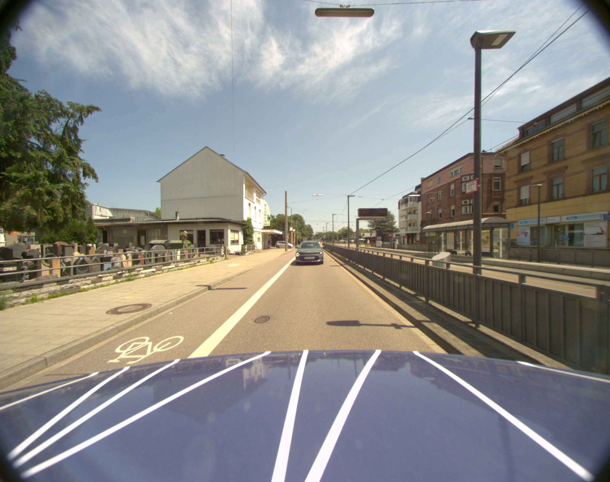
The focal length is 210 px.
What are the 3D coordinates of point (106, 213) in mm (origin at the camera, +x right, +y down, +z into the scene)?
(-32752, -4837, 35102)

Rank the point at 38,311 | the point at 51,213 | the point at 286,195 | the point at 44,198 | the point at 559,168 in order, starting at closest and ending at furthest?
the point at 38,311 → the point at 44,198 → the point at 51,213 → the point at 559,168 → the point at 286,195

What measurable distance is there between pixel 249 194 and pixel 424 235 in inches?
1341

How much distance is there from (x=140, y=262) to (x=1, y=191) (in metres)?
4.63

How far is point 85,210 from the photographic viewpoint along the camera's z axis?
8.05m

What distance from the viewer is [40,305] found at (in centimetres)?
515

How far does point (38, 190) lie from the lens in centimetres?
672

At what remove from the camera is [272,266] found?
14.6m

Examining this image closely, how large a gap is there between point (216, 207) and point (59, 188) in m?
20.8

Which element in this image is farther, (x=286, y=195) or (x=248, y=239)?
(x=286, y=195)

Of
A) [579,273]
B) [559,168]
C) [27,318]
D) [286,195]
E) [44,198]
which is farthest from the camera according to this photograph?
[286,195]

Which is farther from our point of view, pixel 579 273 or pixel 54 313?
pixel 579 273

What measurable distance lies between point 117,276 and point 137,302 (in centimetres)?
232

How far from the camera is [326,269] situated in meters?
12.3

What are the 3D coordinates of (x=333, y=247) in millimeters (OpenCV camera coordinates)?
(3250, 537, 25683)

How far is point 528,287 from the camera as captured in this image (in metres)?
7.78

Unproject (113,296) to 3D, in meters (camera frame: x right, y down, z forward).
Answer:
(-5.61, 1.54, 6.23)

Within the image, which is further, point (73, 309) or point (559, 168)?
point (559, 168)

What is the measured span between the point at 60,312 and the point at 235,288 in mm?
4233

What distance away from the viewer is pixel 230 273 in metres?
10.9

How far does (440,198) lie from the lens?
3978cm

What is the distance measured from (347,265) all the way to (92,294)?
11.2 m

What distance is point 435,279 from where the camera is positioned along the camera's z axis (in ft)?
14.2
